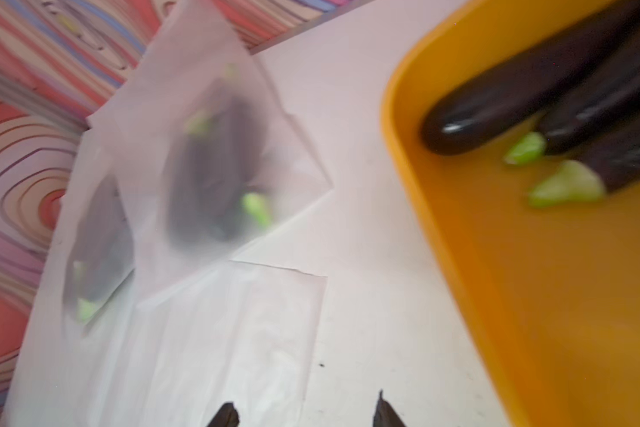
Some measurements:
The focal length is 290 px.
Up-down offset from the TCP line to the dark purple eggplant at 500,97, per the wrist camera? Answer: up: 3.5 inches
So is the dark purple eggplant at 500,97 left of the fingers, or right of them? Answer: right
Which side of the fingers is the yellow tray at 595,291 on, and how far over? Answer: right: 6.5 inches
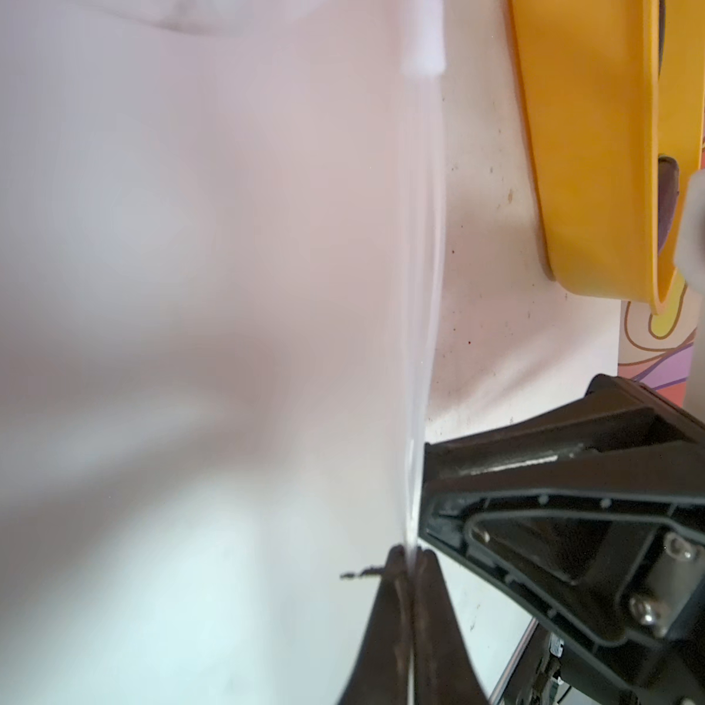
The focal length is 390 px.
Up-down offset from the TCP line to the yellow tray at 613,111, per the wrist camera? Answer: up: 3.8 inches
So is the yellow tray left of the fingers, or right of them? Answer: right
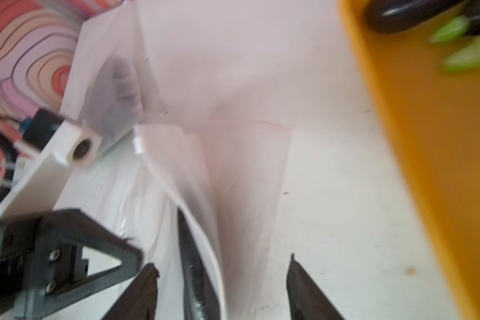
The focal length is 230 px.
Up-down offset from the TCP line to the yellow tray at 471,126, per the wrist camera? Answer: up: 0.7 inches
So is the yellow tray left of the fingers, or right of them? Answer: right
